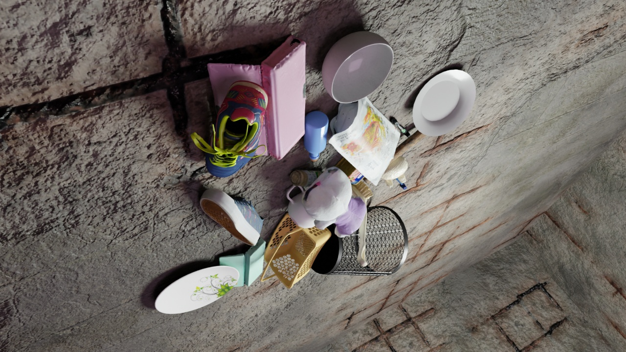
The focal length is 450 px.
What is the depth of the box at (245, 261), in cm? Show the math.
Opposite edges: (219, 264), (265, 243)
Real size across the view ≈ 14.3 cm
Apparent size = sqrt((265 - 219)^2 + (264 - 243)^2) = 51 px
Depth = focal length * real size / apparent size = 450 * 14.3 / 51 = 126.2 cm
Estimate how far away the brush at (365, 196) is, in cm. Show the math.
Opposite edges: (362, 180), (367, 265)
Real size across the view ≈ 22.0 cm
Apparent size = sqrt((367 - 362)^2 + (265 - 180)^2) = 85 px
Depth = focal length * real size / apparent size = 450 * 22.0 / 85 = 116.5 cm
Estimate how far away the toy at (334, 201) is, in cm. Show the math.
Opposite edges: (316, 179), (353, 233)
Real size across the view ≈ 15.5 cm
Apparent size = sqrt((353 - 316)^2 + (233 - 179)^2) = 65 px
Depth = focal length * real size / apparent size = 450 * 15.5 / 65 = 107.3 cm
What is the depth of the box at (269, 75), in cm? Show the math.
Opposite edges: (283, 42), (283, 158)
Real size across the view ≈ 20.2 cm
Apparent size = 158 - 42 = 116 px
Depth = focal length * real size / apparent size = 450 * 20.2 / 116 = 78.4 cm
